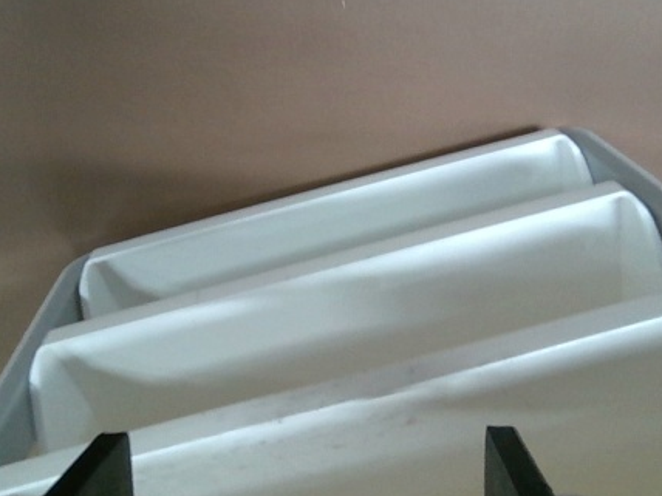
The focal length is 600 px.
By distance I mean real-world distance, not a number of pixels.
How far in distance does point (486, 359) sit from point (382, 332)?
0.079 metres

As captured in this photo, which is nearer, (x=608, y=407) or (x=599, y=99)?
(x=608, y=407)

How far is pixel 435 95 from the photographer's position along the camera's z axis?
30.0cm

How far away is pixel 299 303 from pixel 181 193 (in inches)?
4.08

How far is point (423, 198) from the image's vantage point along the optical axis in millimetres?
305

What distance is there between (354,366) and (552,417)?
93 millimetres

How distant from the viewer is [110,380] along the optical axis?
0.870 feet

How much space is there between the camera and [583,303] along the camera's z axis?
263 mm

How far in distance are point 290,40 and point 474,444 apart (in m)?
0.193

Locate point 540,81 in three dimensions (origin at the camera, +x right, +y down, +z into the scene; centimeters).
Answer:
(10.8, -8.6, 30.1)

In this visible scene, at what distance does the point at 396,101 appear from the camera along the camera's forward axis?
300 millimetres

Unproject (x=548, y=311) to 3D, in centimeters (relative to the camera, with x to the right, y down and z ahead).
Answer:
(9.6, 2.8, 26.4)

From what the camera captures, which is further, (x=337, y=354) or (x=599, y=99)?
(x=599, y=99)

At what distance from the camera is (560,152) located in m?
0.297

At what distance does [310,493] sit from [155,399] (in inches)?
3.68

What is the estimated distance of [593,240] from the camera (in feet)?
0.815

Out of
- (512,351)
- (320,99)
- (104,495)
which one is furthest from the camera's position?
(320,99)

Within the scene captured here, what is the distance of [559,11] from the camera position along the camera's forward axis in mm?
283

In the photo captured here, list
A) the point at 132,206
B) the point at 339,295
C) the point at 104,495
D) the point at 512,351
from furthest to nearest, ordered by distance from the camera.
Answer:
the point at 132,206 > the point at 339,295 > the point at 512,351 > the point at 104,495

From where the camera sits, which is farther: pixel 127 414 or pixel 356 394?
pixel 127 414

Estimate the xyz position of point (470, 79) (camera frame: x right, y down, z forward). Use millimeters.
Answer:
(71, -86, 298)

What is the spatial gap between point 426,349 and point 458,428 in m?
0.069

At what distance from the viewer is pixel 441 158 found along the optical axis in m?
0.305
